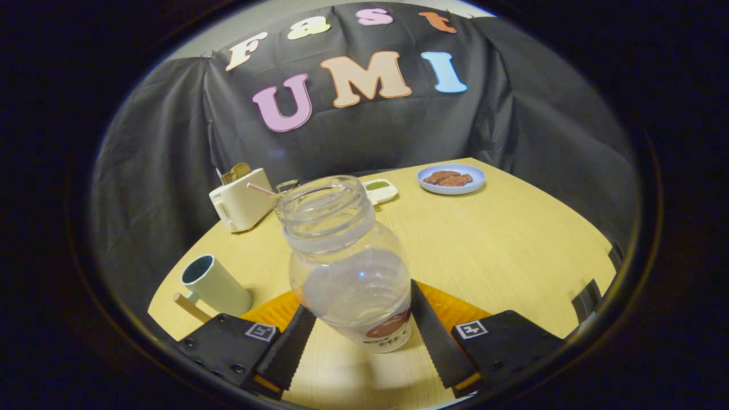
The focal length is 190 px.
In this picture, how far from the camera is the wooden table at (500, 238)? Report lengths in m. I'd estimate 0.254 m.
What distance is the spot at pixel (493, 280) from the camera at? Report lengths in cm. Its depth is about 19.1 cm.
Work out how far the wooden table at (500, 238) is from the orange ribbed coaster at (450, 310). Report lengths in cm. I'd say 23.7 cm.
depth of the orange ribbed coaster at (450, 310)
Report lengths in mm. I'd say 92 mm.
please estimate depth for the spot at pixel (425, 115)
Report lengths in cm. 68.0 cm or so.
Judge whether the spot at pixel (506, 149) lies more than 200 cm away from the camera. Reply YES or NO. NO
